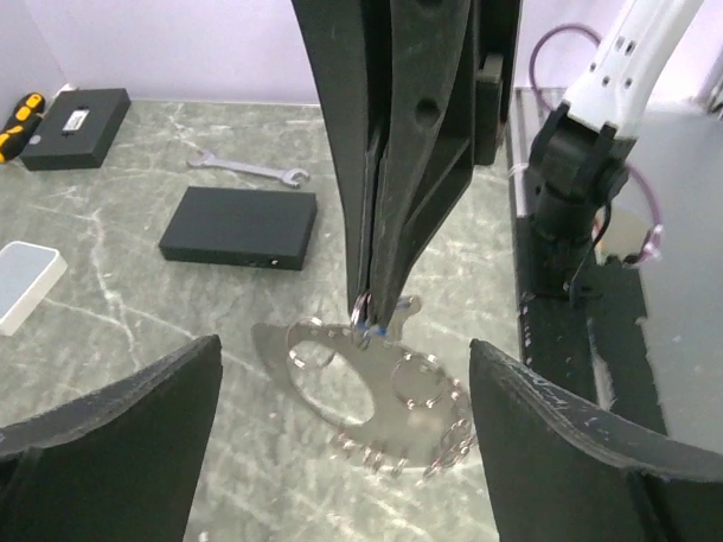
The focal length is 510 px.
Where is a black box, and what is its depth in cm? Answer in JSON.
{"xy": [242, 228], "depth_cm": 57.2}
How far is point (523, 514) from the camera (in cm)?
9.9
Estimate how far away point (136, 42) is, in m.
0.772
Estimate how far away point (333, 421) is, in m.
0.455
